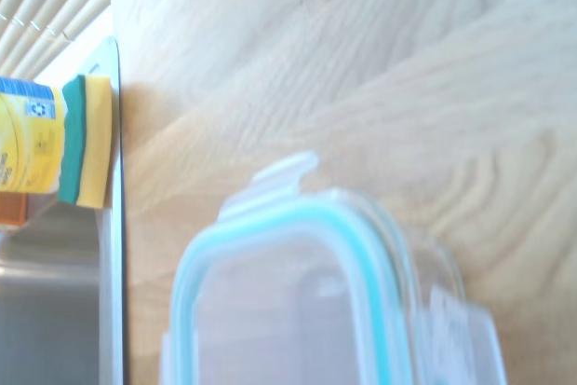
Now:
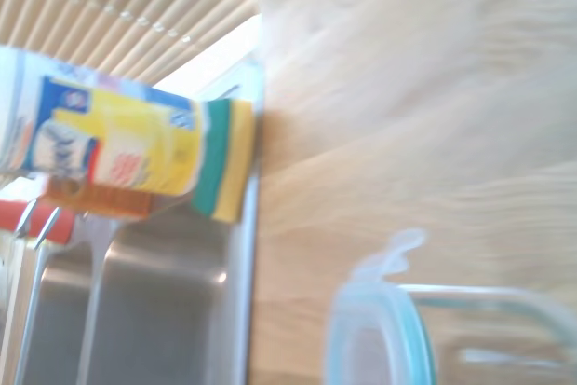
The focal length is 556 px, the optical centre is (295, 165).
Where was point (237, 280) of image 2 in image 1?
[110, 267]
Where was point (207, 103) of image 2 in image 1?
[64, 87]
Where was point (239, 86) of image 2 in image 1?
[98, 64]
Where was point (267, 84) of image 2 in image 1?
[124, 58]
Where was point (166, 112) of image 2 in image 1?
[21, 101]
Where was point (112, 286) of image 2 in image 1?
[1, 304]
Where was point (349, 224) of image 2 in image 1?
[207, 184]
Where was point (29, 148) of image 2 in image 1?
out of view
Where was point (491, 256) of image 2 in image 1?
[330, 185]
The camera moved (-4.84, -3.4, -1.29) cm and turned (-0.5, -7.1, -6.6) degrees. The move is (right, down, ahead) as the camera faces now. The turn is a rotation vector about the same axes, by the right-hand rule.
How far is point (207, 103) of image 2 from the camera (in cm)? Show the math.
Same point in image 1: (64, 87)
Lens distortion: small
Without the rotation = (64, 87) rotated by (0.5, 7.1, 6.6) degrees = (151, 64)
Parallax in x = 151 - 207 = -56 px
Pixels from centre = 151 - 295 = -144 px
Depth = (focal length * move right - pixels from centre * move ahead) / parallax = (556 * (-4.84) - (-144) * (-1.29)) / (-56) = (-2691.04 - 185.76) / (-56) = -2876.8 / (-56) = 51.4 cm
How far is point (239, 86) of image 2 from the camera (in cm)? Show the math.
Same point in image 1: (98, 64)
Lens distortion: small
Without the rotation = (98, 64) rotated by (0.5, 7.1, 6.6) degrees = (185, 45)
Parallax in x = 185 - 239 = -54 px
Pixels from centre = 185 - 295 = -110 px
Depth = (focal length * move right - pixels from centre * move ahead) / parallax = (556 * (-4.84) - (-110) * (-1.29)) / (-54) = (-2691.04 - 141.9) / (-54) = -2832.94 / (-54) = 52.5 cm
